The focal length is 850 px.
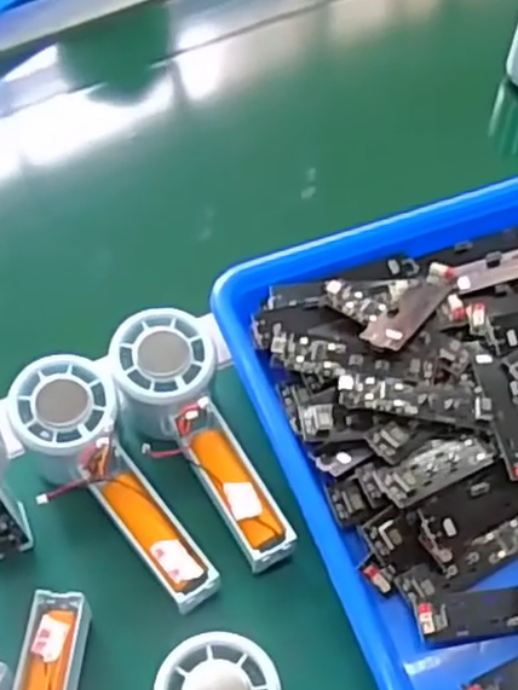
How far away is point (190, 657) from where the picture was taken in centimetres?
37.5

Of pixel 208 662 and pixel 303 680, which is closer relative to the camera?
pixel 208 662

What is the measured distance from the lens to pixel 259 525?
17.54 inches

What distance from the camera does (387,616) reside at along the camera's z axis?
1.408 feet

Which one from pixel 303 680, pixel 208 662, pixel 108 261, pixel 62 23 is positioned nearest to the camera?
pixel 208 662

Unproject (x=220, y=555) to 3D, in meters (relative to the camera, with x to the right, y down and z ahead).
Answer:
(-0.021, 0.117, 0.462)

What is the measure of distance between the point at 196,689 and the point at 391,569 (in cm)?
12.5

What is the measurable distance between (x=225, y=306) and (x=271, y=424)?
0.086 meters

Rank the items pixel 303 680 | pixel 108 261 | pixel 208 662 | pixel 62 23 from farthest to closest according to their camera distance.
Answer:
pixel 62 23 → pixel 108 261 → pixel 303 680 → pixel 208 662

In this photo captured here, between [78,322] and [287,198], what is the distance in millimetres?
169

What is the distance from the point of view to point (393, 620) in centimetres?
42.8

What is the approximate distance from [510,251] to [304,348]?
0.512 ft

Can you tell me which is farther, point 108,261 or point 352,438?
point 108,261

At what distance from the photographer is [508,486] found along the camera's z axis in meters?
0.460

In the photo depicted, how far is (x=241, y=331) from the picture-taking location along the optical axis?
512 mm

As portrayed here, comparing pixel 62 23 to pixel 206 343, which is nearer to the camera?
pixel 206 343

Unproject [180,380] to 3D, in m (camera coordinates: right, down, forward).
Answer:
(-0.042, 0.020, 0.464)

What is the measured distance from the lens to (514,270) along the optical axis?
1.789 feet

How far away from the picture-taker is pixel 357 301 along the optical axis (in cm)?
51.2

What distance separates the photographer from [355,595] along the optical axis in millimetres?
418

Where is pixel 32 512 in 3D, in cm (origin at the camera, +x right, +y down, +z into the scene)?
(-13.1, 9.7, 48.2)

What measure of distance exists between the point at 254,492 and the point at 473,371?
0.475 ft

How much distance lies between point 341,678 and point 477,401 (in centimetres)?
17.0
